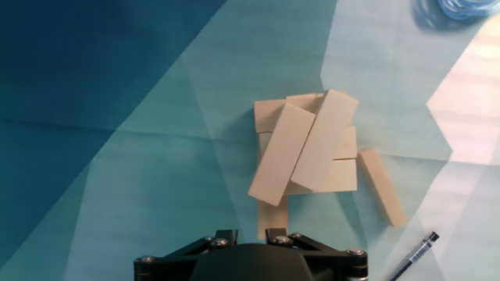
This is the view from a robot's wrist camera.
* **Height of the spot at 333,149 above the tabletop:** 3 inches.
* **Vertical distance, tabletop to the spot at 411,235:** 0 inches.
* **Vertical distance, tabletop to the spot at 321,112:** 3 inches.
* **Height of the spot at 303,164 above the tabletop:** 3 inches.
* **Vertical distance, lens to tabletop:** 14 inches.
